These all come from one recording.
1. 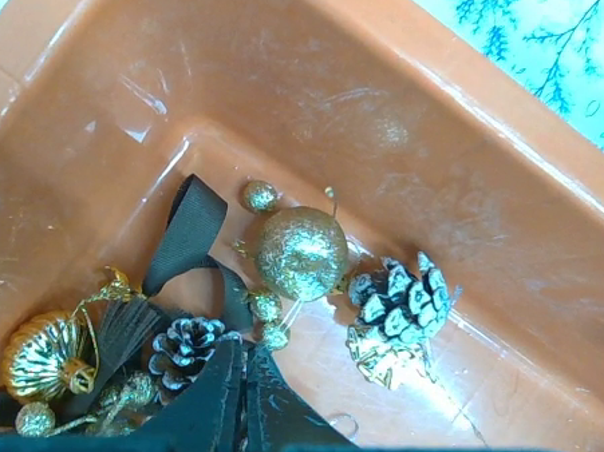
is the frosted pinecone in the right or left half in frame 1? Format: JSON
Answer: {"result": "right"}
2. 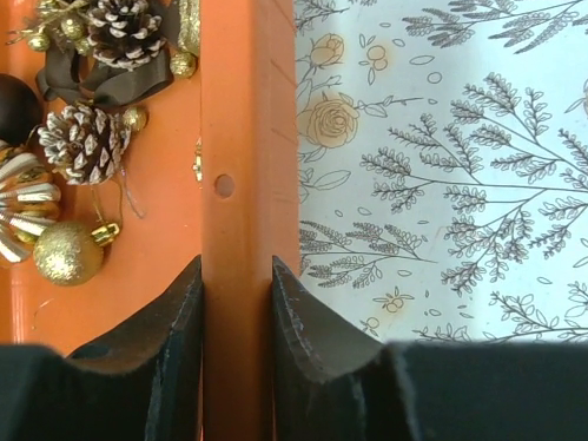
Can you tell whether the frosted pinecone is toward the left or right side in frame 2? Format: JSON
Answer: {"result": "left"}
